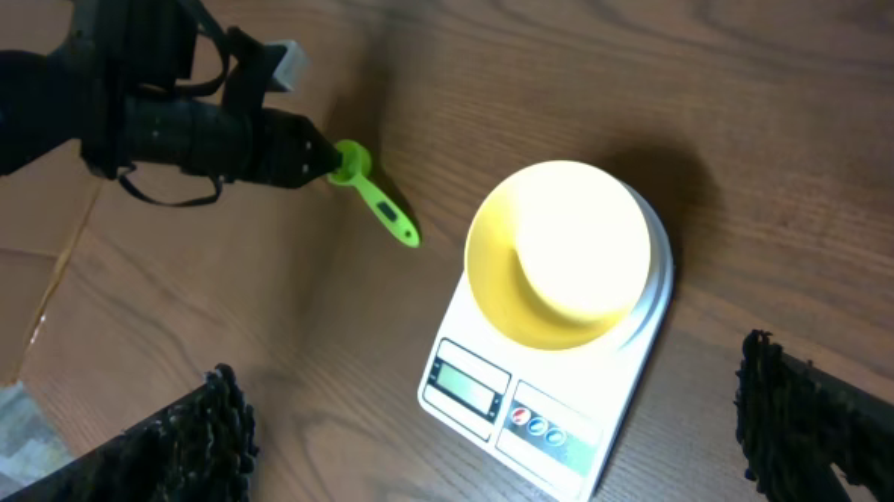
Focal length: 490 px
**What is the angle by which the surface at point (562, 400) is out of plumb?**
approximately 85°

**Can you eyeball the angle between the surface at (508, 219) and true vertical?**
approximately 23°

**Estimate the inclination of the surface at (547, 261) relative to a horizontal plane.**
approximately 4°

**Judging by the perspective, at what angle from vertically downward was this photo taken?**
approximately 34°

